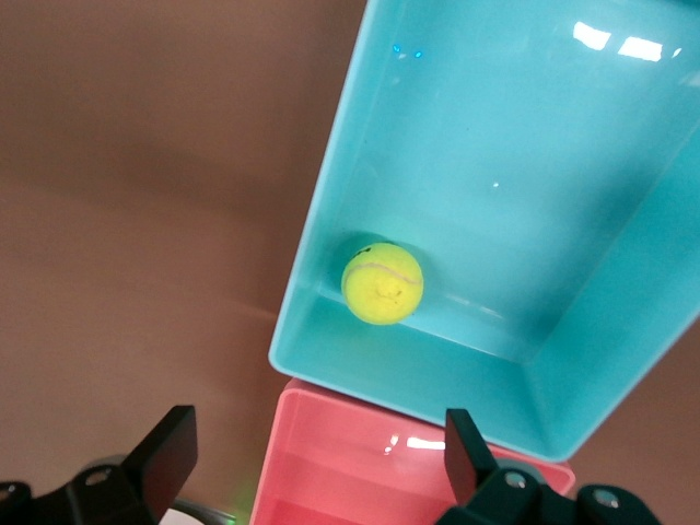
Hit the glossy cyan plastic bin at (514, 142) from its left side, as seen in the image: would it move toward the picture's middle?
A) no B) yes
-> A
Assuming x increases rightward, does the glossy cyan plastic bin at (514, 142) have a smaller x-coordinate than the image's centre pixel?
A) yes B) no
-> B
